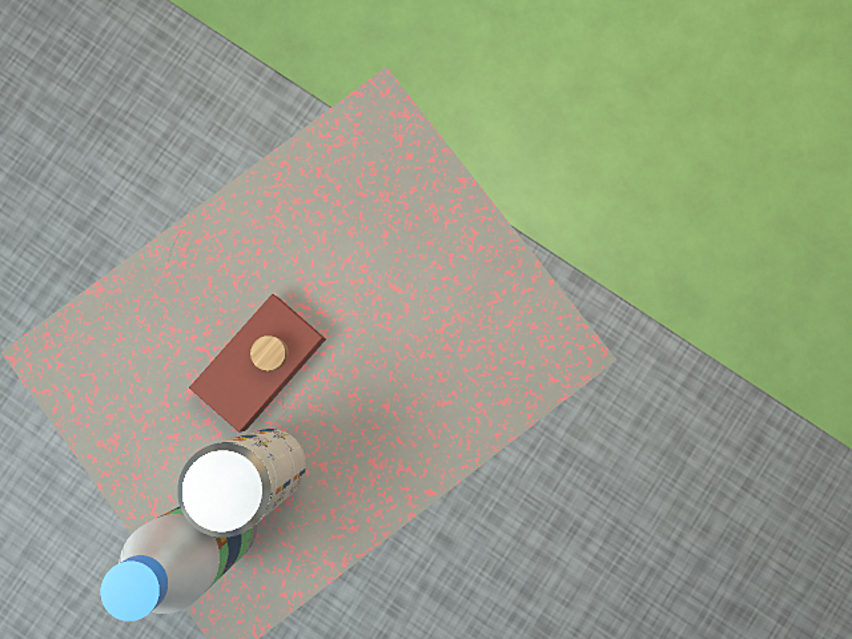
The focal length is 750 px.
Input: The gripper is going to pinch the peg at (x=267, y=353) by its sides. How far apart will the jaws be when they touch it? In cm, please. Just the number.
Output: 2.4
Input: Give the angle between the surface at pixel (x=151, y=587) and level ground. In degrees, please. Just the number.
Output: 1
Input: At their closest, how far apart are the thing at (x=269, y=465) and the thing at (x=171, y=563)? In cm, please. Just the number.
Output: 0.5
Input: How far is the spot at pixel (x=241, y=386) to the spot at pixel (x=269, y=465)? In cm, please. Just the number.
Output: 11.5
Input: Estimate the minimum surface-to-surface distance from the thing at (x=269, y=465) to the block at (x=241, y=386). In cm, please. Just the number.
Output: 0.5
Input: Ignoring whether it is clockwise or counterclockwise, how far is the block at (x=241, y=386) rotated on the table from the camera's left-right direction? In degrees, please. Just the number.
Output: 49
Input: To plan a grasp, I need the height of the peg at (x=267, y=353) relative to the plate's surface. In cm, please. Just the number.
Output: 1.3
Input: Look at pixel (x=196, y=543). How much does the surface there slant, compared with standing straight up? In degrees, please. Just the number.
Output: 21
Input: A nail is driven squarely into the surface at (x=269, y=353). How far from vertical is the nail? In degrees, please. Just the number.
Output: 0
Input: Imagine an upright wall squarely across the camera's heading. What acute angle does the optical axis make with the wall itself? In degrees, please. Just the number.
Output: 5
